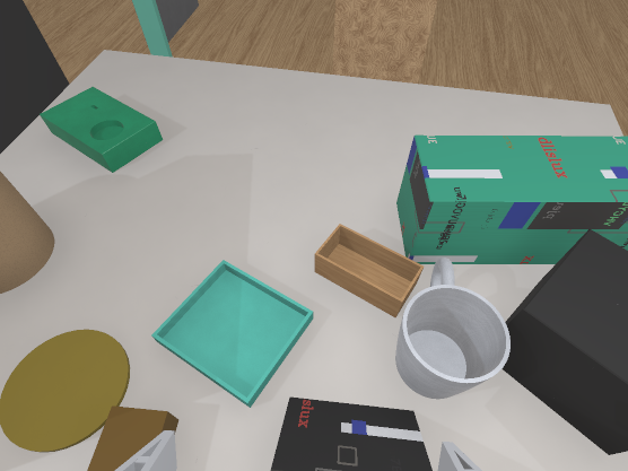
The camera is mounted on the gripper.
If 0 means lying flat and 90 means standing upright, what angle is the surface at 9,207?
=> Around 89°
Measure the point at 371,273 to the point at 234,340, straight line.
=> Around 0.135 m
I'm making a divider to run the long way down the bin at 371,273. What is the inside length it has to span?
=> Around 0.080 m
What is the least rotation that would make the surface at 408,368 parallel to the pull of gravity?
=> Around 6°
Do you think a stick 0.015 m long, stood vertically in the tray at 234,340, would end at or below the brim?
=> Nope
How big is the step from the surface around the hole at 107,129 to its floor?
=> Around 0.008 m
